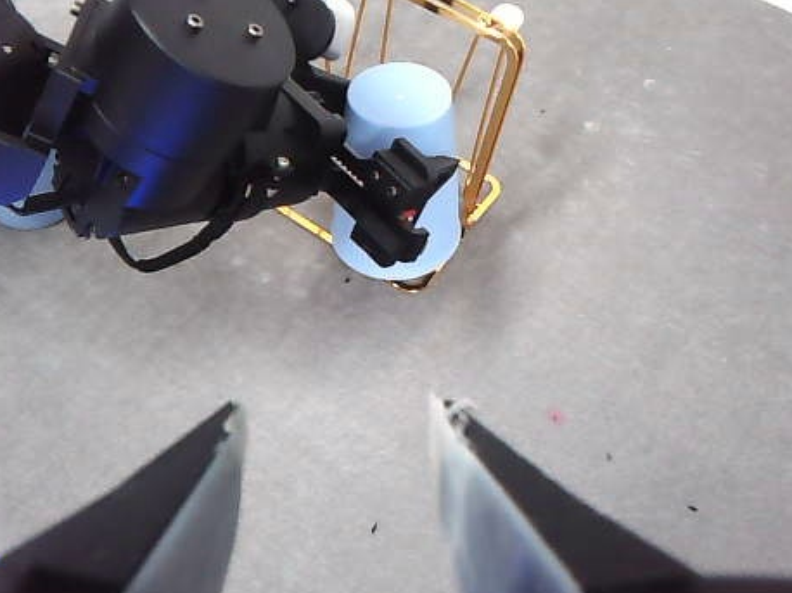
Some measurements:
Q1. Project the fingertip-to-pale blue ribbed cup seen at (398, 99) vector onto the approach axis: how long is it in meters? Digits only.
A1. 0.305

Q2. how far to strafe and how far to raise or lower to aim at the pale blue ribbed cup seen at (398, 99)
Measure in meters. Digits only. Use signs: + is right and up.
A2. (+0.023, +0.009)

